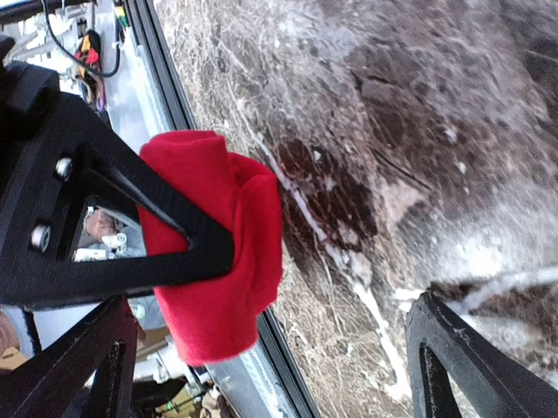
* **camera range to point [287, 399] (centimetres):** 23
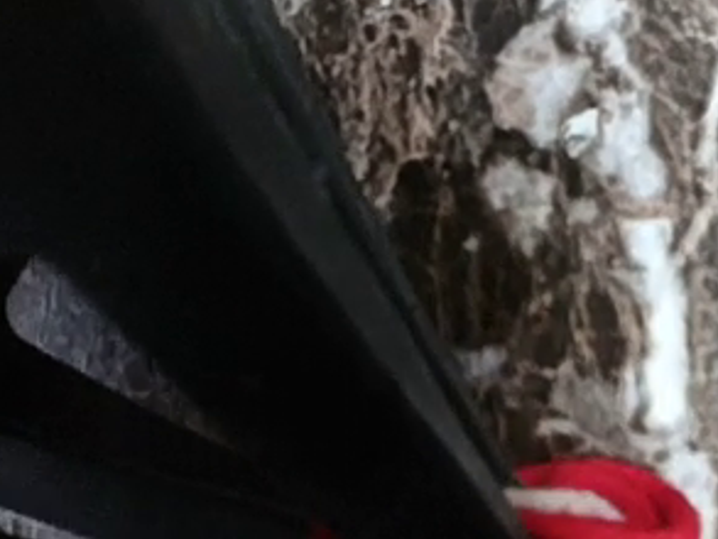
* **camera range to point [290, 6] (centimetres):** 11
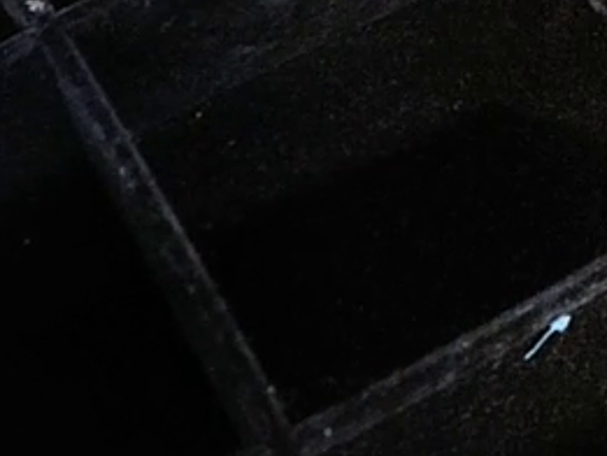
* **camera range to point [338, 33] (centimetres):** 18
